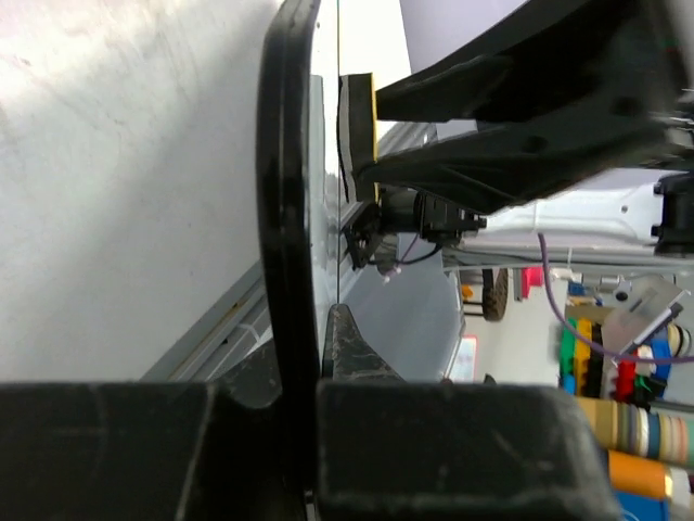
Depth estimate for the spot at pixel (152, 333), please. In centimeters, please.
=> Approx. 30.7 centimetres.
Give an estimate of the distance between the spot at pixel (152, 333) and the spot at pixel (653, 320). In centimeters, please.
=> Approx. 87.2 centimetres.
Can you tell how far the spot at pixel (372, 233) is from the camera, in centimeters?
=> Approx. 59.5 centimetres.
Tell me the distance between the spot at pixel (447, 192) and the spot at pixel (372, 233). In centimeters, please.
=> Approx. 37.8 centimetres.
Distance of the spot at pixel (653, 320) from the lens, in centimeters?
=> Approx. 78.9 centimetres.
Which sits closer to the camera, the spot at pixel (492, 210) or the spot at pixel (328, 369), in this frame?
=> The spot at pixel (328, 369).
